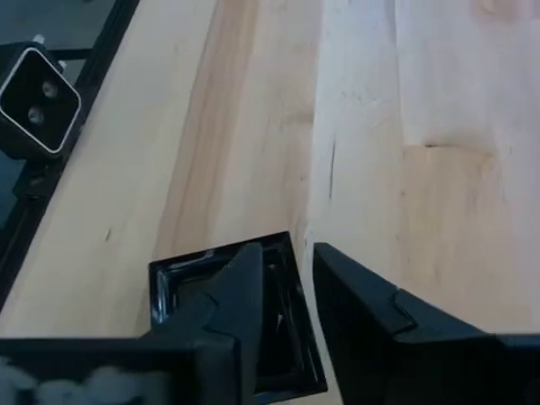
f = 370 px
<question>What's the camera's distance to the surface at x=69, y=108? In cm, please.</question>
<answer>20.3</answer>
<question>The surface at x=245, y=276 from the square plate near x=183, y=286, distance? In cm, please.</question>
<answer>8.2</answer>
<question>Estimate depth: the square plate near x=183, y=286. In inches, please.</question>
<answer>6.1</answer>
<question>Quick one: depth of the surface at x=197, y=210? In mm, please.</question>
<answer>184</answer>
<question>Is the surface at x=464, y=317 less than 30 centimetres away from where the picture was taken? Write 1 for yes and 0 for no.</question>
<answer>1</answer>
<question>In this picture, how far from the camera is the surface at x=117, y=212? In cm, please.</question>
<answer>18.9</answer>
